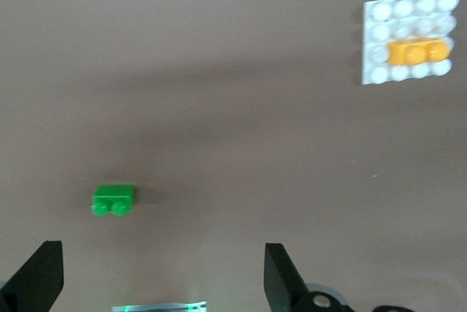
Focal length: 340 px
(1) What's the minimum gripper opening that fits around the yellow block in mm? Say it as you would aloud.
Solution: thirty-six millimetres
